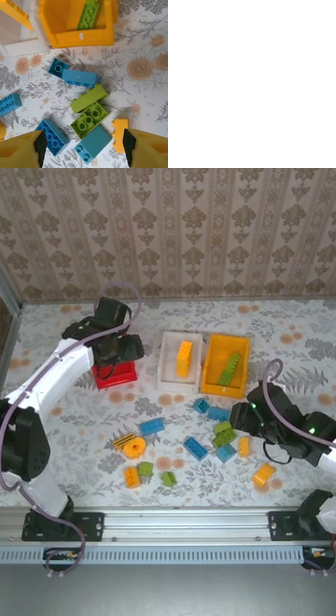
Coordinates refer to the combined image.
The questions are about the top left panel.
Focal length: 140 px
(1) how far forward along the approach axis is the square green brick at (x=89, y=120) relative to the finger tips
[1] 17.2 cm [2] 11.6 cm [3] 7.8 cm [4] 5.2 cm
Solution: 2
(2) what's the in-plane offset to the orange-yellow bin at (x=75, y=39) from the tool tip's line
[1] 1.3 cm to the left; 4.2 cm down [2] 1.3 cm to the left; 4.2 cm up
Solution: 2
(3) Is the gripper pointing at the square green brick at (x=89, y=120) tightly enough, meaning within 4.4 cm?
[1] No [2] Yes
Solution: 1
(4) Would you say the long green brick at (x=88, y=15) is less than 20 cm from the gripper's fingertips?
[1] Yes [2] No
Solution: 2
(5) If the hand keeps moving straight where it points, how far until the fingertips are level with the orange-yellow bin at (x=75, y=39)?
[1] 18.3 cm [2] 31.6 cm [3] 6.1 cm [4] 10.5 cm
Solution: 1
